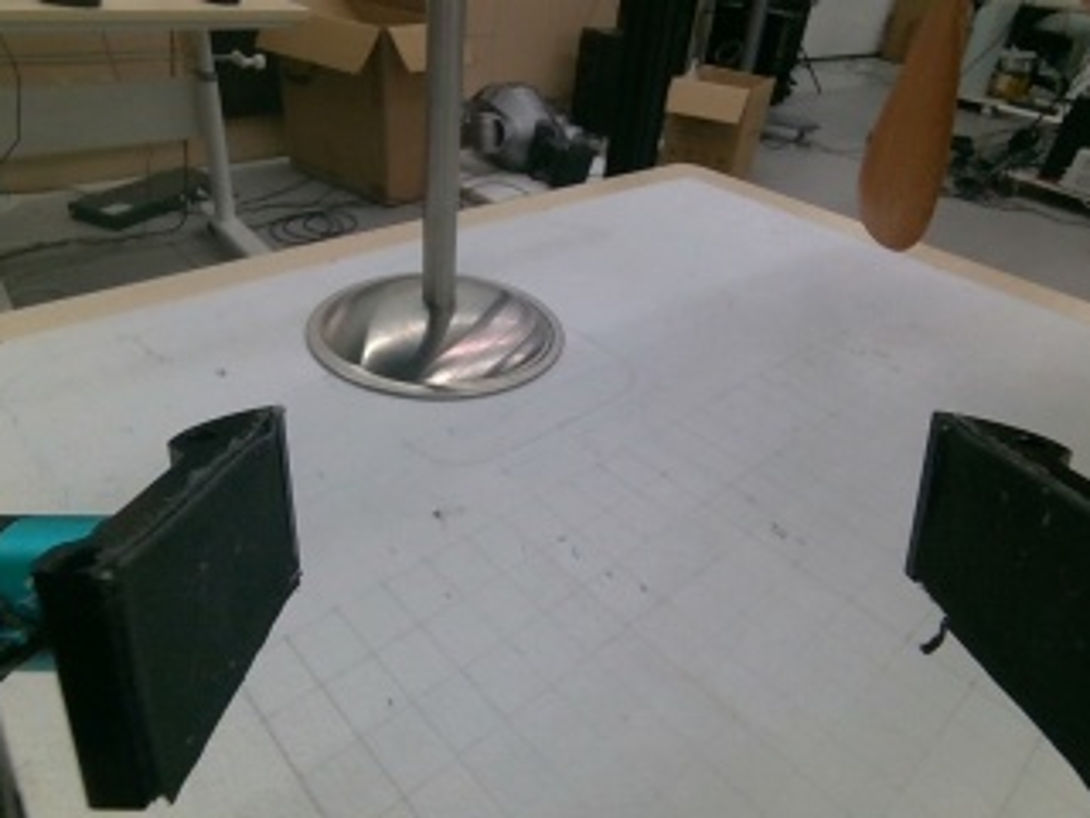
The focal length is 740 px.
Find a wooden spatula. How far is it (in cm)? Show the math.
Pixel: (907, 161)
Edge pixels: (884, 112), (953, 132)
Span in the image = √((953 − 884)² + (132 − 112)²) = 72 px
Actual span ≈ 3.3 cm
Depth = focal length × actual span ÷ span in the image = 740 × 3.3 ÷ 72 = 33.9 cm
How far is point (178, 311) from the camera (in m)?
0.435
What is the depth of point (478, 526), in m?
0.308
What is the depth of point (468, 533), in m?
0.305
